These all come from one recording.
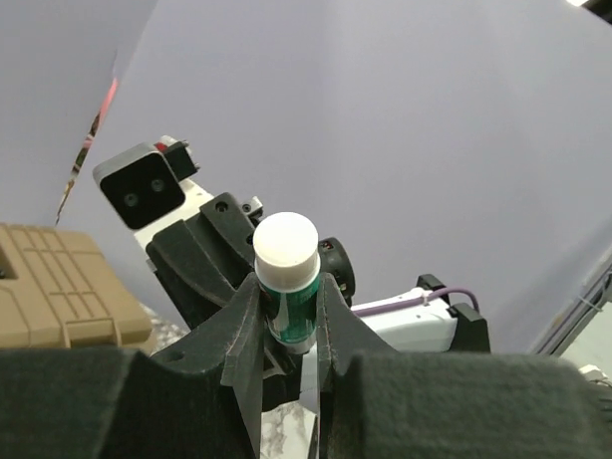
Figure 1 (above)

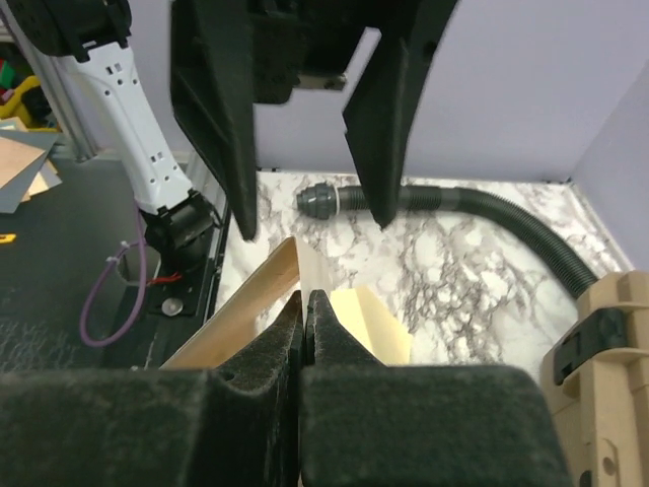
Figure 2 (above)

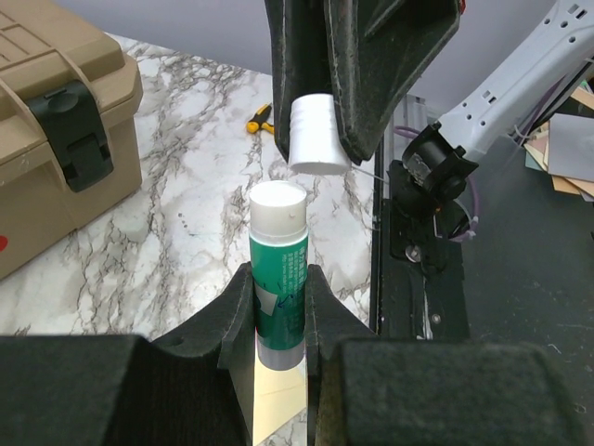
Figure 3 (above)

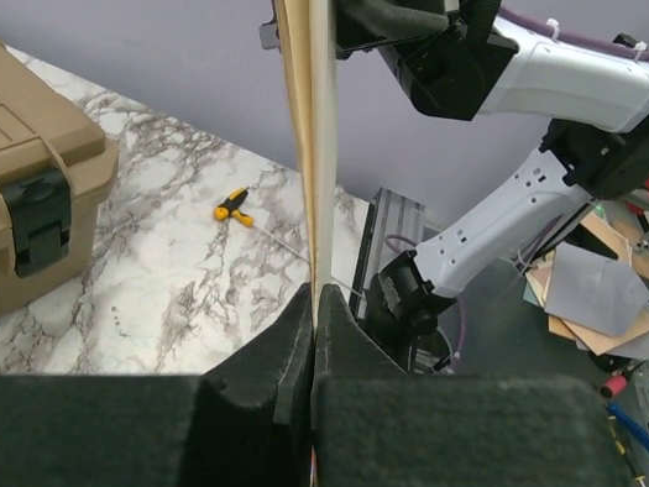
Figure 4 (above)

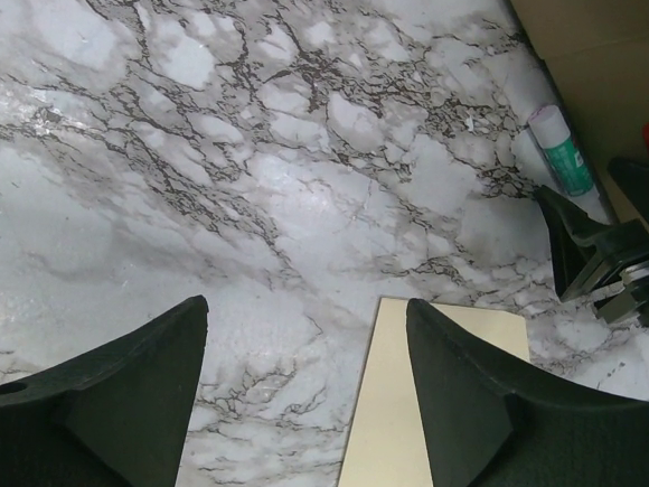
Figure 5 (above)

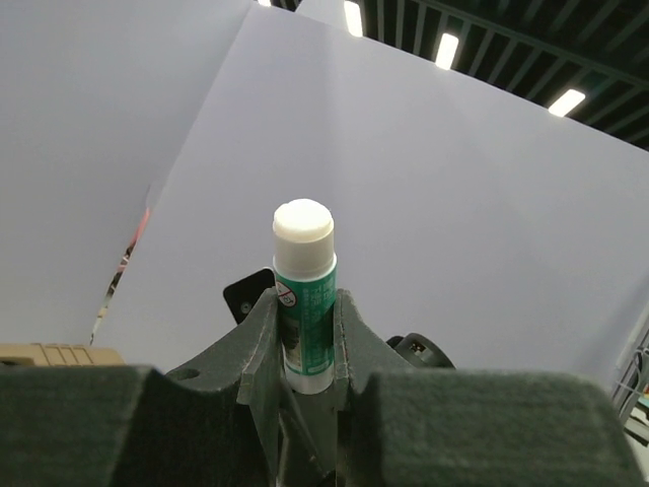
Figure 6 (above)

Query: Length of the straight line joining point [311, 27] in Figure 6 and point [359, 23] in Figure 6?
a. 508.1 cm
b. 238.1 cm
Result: b
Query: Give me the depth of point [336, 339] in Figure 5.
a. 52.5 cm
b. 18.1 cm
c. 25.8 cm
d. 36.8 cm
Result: c
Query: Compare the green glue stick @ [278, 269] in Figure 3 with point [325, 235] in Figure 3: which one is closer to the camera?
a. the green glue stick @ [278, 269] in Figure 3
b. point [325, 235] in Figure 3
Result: a
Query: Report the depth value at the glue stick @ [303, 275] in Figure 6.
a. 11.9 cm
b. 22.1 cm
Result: a
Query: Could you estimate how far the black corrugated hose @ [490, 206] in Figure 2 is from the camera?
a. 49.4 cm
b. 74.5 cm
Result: b
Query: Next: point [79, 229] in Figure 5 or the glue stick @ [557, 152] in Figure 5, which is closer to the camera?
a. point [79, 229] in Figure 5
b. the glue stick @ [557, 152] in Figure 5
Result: a
